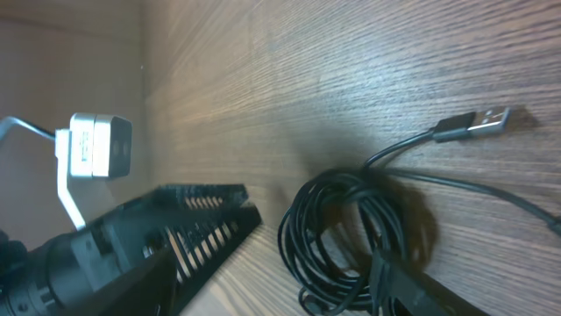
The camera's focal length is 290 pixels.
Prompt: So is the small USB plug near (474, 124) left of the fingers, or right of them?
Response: Right

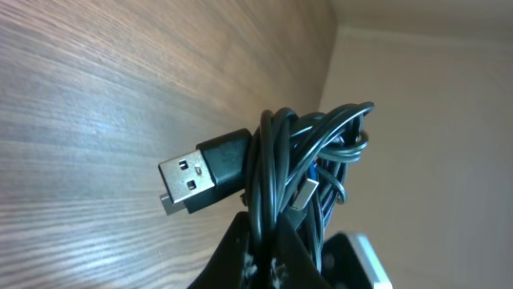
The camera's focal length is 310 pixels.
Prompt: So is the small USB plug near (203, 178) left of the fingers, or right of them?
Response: Left

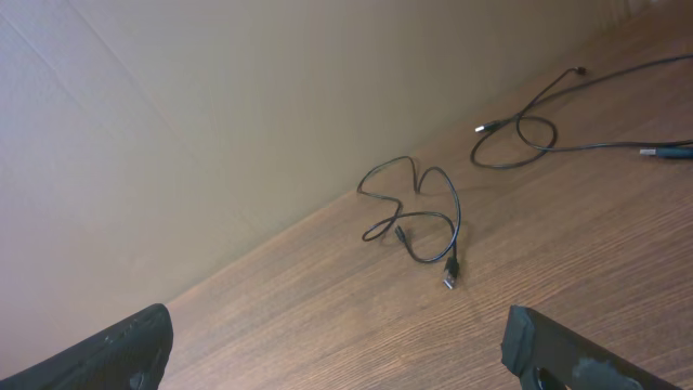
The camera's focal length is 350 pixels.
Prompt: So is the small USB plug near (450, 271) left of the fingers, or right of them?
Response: Right

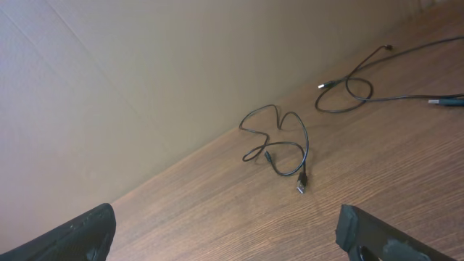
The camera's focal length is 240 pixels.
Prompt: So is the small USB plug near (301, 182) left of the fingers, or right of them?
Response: Right

